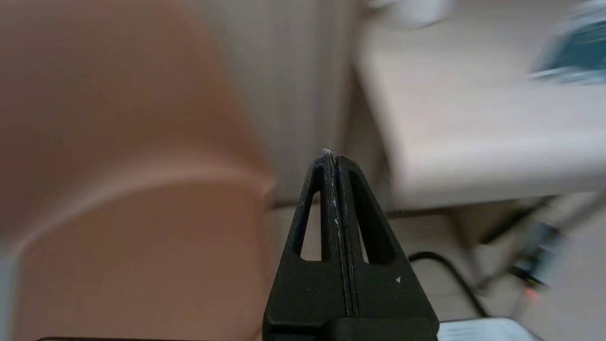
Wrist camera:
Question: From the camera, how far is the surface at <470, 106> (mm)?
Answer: 334 mm

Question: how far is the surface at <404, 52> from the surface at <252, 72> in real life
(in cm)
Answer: 35.9 cm

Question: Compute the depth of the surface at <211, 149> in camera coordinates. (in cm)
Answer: 64.1 cm

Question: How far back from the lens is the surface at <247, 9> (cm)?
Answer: 55.6 cm

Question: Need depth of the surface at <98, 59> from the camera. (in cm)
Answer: 47.3 cm

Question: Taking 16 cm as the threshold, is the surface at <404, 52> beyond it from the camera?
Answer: Yes

